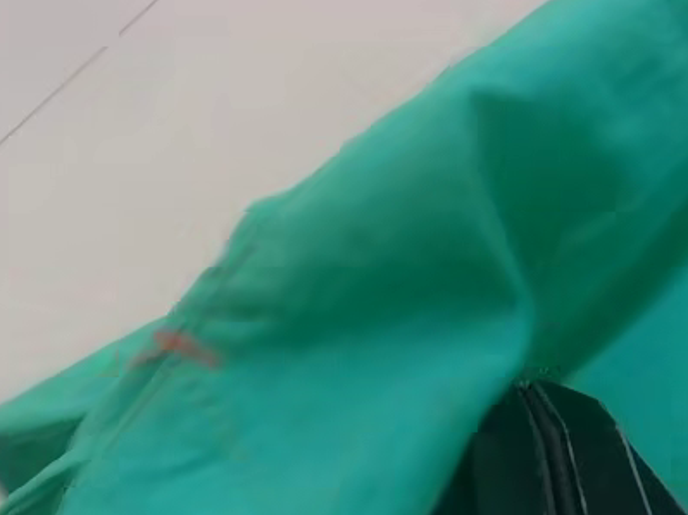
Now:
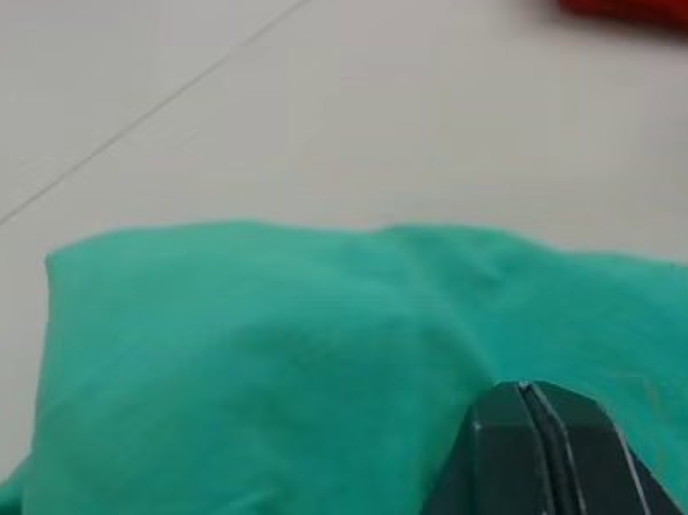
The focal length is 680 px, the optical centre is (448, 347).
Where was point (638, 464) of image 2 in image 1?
on the gripper
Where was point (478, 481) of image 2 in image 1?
on the gripper
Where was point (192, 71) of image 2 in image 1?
out of view
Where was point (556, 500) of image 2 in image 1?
on the gripper
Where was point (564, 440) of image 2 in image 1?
on the gripper
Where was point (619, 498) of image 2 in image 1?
on the gripper
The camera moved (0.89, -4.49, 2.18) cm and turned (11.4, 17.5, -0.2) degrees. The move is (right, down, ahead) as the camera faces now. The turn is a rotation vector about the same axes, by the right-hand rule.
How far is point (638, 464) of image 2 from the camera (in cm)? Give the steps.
Same point in image 1: it moves with the camera, so can't triangulate
Depth ≈ 7.1 cm
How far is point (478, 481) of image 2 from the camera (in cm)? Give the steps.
Same point in image 1: it moves with the camera, so can't triangulate
Depth ≈ 6.6 cm
